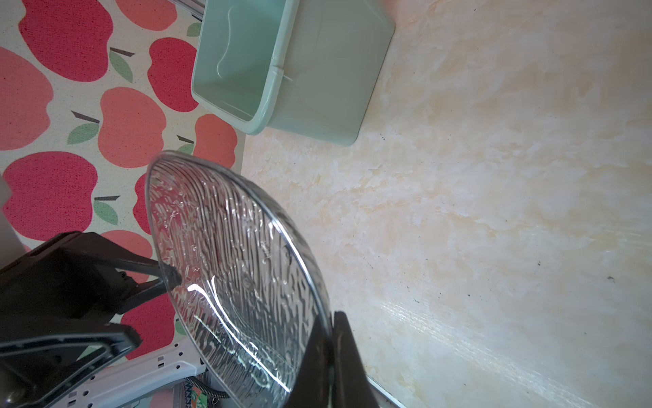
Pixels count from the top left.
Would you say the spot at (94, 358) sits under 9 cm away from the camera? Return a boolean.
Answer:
false
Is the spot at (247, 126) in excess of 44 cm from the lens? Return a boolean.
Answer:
false
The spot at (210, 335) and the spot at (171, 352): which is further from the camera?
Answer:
spot at (171, 352)
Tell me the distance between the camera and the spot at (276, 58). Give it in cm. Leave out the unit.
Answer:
24.4
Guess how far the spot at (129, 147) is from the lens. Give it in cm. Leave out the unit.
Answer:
58.6
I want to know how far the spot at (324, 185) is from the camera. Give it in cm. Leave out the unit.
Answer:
45.4
